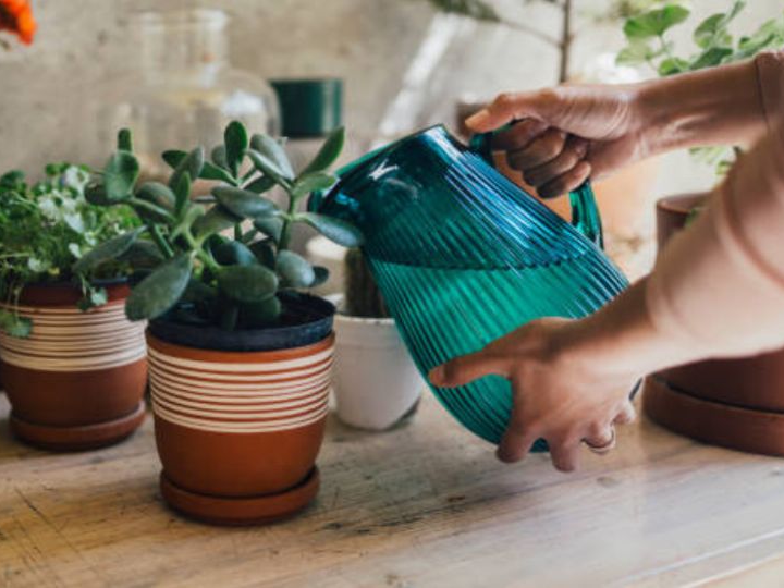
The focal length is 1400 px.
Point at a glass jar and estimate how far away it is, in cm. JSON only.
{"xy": [188, 87], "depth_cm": 157.4}
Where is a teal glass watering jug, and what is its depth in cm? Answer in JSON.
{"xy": [467, 257], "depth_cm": 102.2}
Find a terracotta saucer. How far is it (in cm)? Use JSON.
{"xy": [241, 504], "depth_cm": 100.0}
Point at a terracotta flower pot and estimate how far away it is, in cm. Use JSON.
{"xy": [241, 415], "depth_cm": 98.7}
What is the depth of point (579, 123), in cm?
111.9
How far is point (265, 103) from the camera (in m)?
1.58
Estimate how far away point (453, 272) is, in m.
1.03
